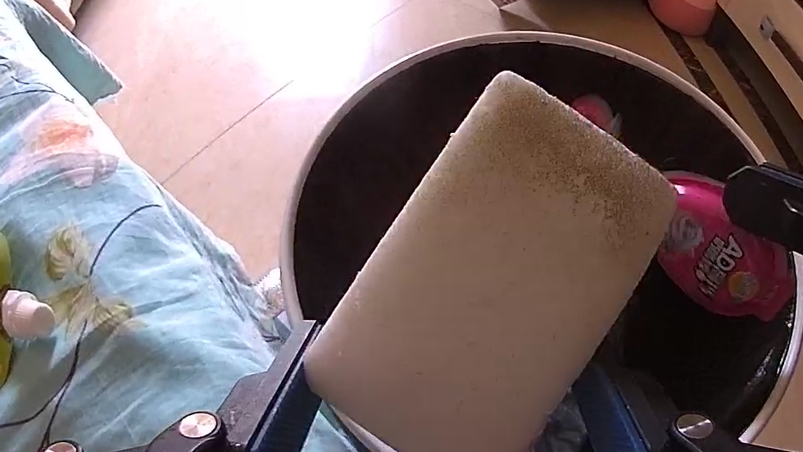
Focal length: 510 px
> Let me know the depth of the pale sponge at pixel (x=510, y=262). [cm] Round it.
Estimated at 9 centimeters.
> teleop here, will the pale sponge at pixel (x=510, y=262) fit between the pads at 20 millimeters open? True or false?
False.
